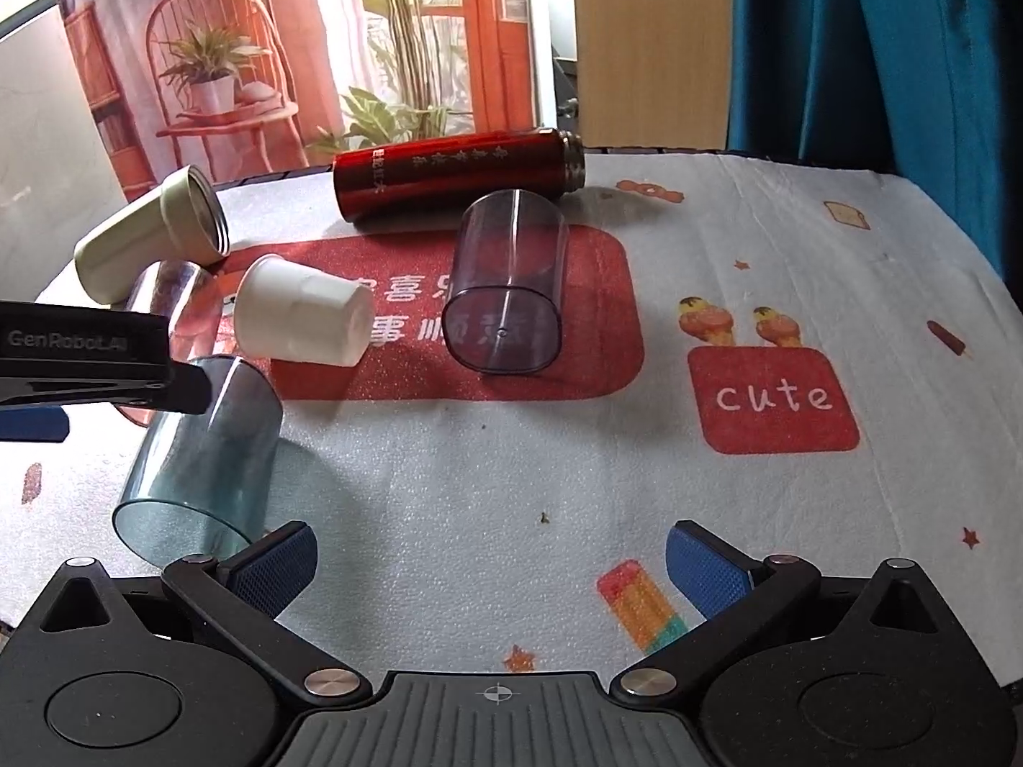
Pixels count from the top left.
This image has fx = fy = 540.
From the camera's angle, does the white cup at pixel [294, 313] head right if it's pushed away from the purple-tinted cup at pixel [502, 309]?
No
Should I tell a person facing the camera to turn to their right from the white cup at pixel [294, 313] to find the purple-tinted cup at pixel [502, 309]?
No
